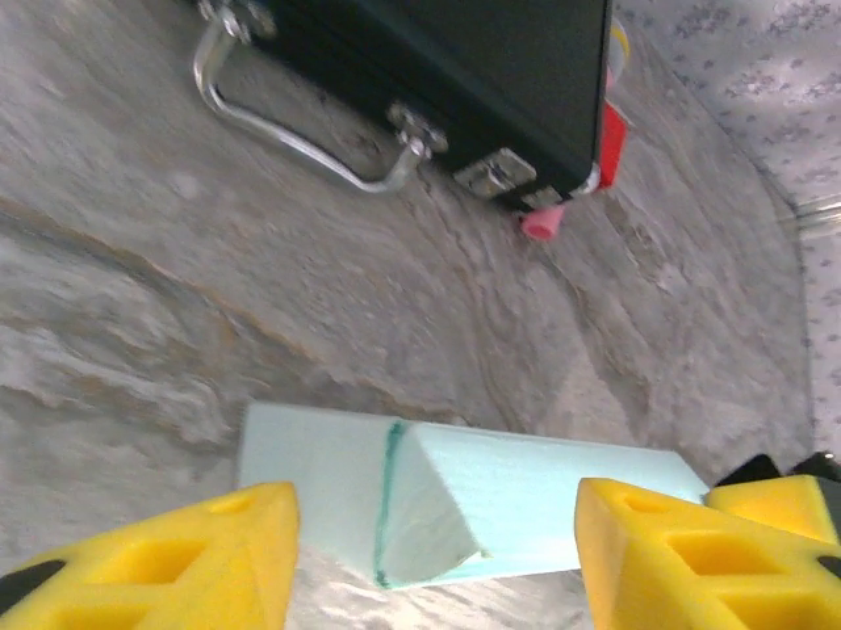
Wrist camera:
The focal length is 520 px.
If this photo were mirrored horizontally, which would appear on the left, the pink tube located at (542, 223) or the metal handle? Answer in JSON.
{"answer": "the pink tube"}
Looking from the bottom of the picture upward, is the pink tube seen later than the metal handle? Answer in JSON.
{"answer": "no"}
If you spun the picture half a turn, which of the pink tube or the metal handle would sit higher in the frame? Answer in JSON.
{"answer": "the pink tube"}
If the pink tube and the metal handle got mixed up and traded places, where would the metal handle sit relative to the pink tube afterward, right or left? Answer in JSON.
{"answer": "right"}
Compared with the pink tube, does the metal handle need the focus ring turned more toward minimum focus? Answer in JSON.
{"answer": "yes"}
